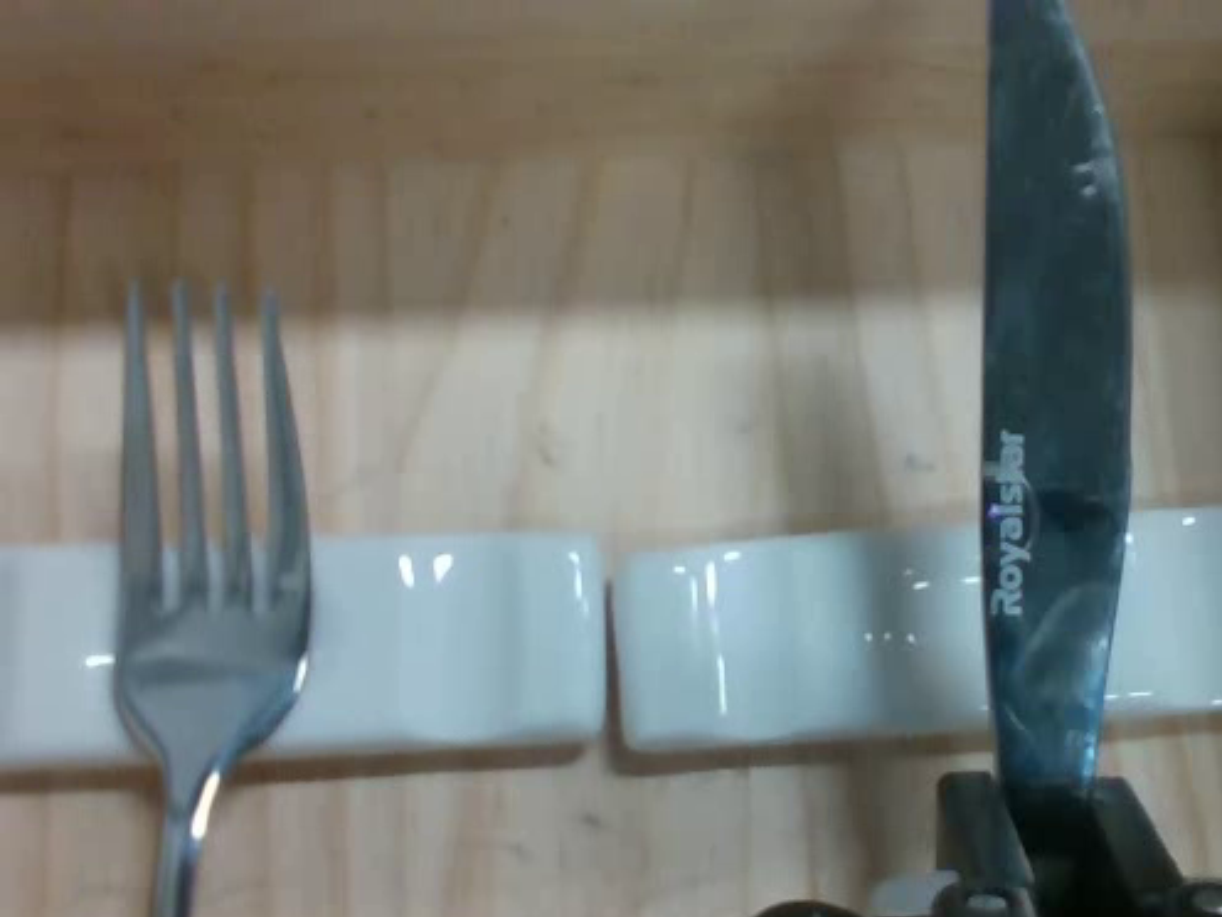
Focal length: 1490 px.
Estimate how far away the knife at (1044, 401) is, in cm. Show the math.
Real size: about 1.7 cm
Endpoints: (984, 401), (1129, 401)
Apparent size = 1129 - 984 = 145 px
Depth = focal length * real size / apparent size = 1490 * 1.7 / 145 = 17.5 cm
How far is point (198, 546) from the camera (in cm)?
23.1
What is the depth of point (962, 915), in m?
0.13
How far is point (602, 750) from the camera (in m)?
0.24
